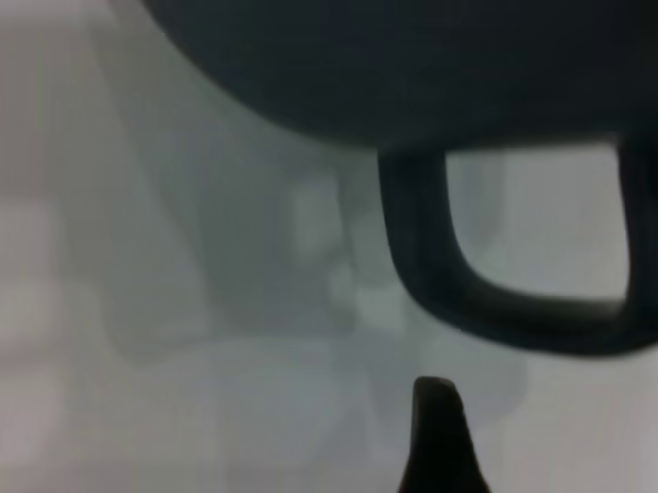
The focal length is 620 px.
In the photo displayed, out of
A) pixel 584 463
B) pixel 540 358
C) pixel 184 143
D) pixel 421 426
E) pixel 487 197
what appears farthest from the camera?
pixel 584 463

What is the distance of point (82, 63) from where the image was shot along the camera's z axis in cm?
11.3

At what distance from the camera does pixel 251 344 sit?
144 mm

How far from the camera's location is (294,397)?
154 millimetres

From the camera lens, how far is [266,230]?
14.0 cm

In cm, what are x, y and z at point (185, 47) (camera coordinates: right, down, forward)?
(-2.7, -4.0, 12.3)

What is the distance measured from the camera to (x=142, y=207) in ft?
0.41

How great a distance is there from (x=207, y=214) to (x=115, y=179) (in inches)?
0.78

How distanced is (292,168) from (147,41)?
0.130 ft

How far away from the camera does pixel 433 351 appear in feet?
0.57

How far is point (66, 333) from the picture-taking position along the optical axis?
0.402 ft

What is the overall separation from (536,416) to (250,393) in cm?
10.6

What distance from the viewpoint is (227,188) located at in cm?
13.3

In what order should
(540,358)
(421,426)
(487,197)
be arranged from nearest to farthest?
1. (421,426)
2. (487,197)
3. (540,358)

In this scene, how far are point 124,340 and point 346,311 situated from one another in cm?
5.4

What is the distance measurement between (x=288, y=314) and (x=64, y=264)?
0.05 m

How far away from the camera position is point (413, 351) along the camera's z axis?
0.17m

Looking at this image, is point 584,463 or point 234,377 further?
point 584,463

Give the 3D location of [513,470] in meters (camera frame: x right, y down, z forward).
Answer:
(0.062, 0.072, 0.206)

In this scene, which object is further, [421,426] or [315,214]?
[315,214]

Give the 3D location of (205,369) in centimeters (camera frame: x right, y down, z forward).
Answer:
(-2.6, 2.6, 14.0)

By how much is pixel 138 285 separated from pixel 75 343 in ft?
0.05
